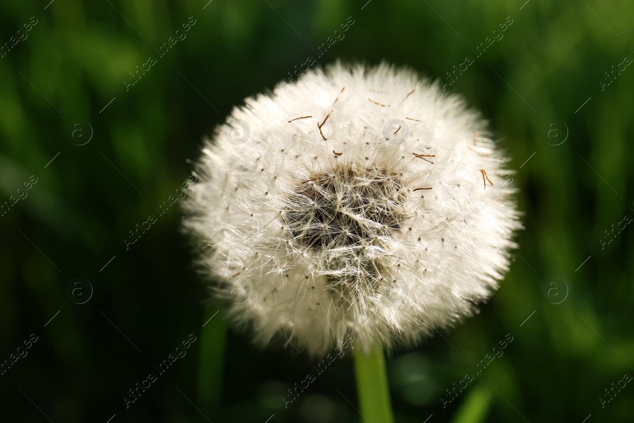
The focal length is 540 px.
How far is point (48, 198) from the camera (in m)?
0.104
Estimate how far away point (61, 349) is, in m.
0.103
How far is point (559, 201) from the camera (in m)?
0.103
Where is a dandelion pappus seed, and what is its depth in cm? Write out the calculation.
Pixel: (350, 213)
Endpoints: (193, 234), (510, 191)
Size in pixels = √((510 - 193)² + (234 - 191)²) = 320 px
Actual size ≈ 4.3 cm
Depth = focal length × actual size / size in pixels = 540 × 4.3 / 320 = 7.3 cm
